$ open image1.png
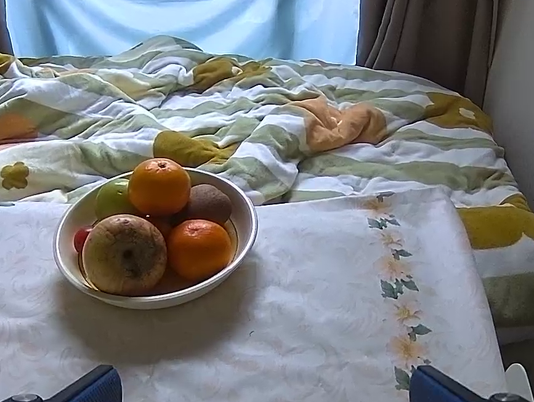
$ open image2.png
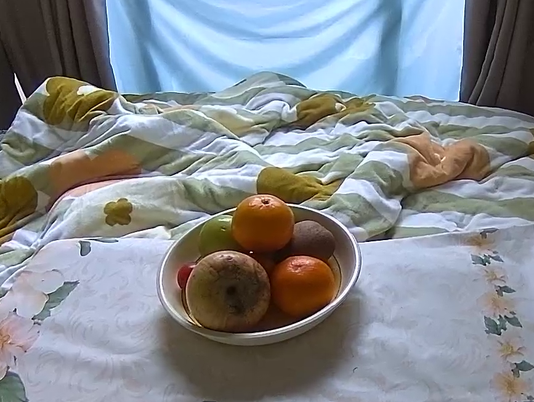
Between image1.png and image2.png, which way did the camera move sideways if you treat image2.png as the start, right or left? Right.
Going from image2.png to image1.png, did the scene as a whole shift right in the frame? No.
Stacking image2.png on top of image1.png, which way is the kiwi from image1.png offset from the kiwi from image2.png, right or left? Left.
